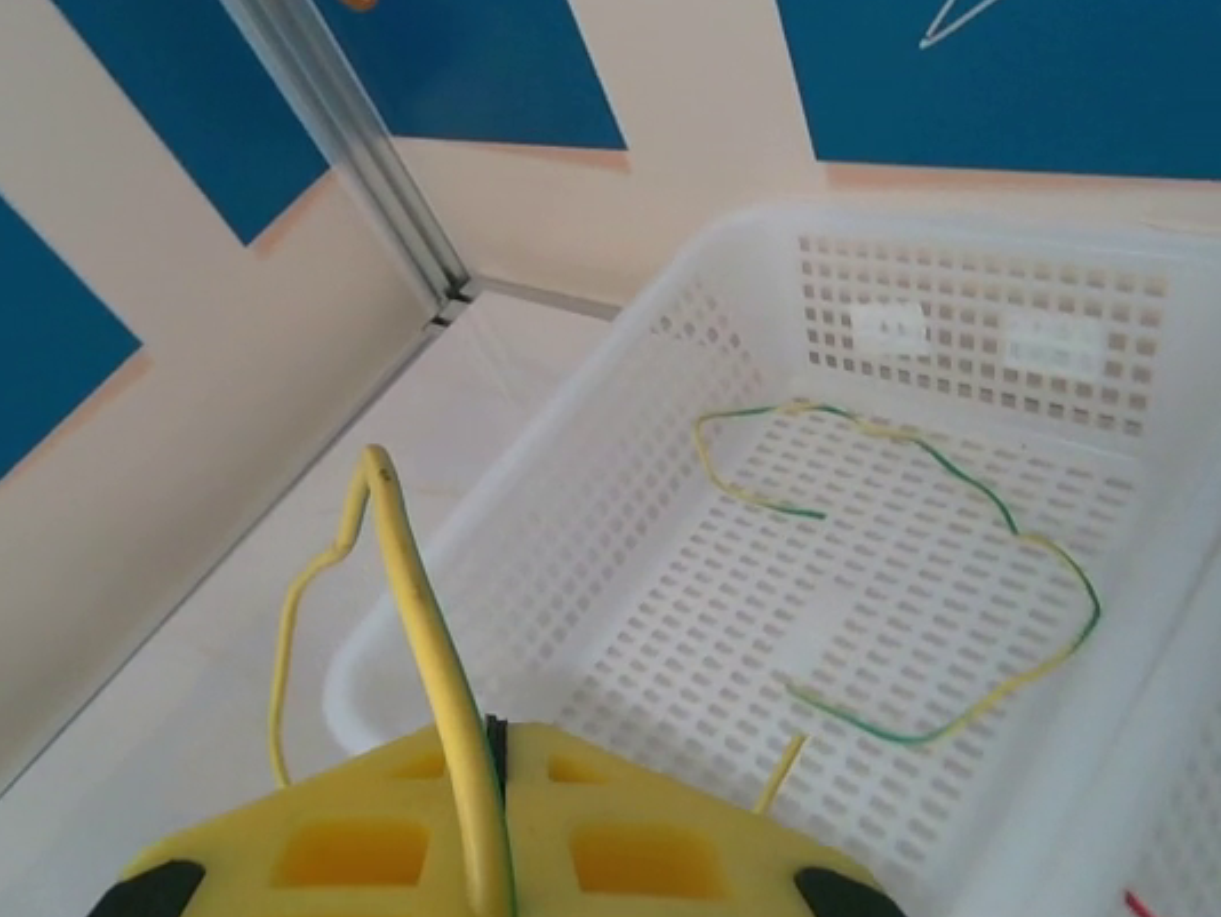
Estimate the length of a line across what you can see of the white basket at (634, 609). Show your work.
True span ≈ 26.5 cm
Edges: (610, 339), (1157, 653)
Span in the image = √((1157 − 610)² + (653 − 339)²) = 631 px
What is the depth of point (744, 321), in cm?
49.6
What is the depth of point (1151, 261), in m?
0.349
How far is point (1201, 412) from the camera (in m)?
0.348
